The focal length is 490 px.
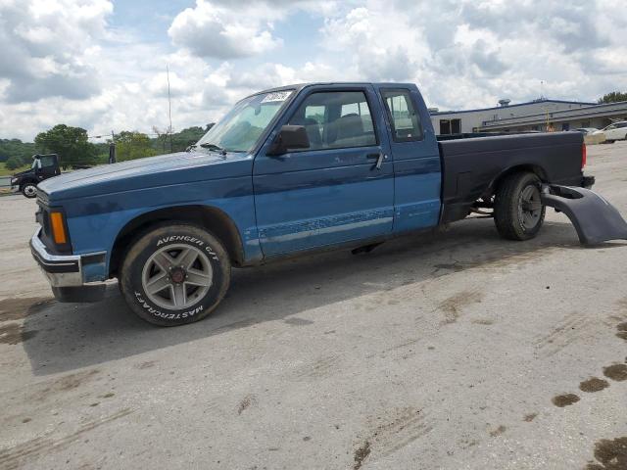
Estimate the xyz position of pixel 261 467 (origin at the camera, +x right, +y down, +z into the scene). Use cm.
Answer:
(-24, 105, 221)

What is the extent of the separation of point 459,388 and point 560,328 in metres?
1.19

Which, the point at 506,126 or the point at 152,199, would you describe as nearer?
the point at 152,199

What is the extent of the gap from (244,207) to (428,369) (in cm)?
201

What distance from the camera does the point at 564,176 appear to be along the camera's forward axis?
253 inches

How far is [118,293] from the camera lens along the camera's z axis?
16.3ft

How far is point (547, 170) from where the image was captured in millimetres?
6219

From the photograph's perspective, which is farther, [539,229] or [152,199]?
[539,229]

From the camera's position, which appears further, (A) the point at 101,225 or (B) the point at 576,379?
(A) the point at 101,225

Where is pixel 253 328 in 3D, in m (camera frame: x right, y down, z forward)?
(-0.47, 0.74, 3.85)

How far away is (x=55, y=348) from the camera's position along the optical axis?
12.3ft

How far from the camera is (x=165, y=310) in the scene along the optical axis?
393 centimetres

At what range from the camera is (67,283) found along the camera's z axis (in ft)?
11.8

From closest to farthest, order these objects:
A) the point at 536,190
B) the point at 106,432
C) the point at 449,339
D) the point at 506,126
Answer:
the point at 106,432, the point at 449,339, the point at 536,190, the point at 506,126

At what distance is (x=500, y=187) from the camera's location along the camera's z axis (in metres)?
6.00

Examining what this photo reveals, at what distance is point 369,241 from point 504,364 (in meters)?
2.11

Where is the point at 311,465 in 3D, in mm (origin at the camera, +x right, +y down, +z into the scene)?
(-11, 1039, 2205)

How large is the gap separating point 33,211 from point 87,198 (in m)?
14.0

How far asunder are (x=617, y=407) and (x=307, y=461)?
1.61 metres

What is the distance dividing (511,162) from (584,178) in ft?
5.08

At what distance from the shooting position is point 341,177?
4.52 meters

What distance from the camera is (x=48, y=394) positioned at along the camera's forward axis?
302 cm

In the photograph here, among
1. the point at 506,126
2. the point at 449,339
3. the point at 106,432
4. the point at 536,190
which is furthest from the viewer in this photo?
the point at 506,126
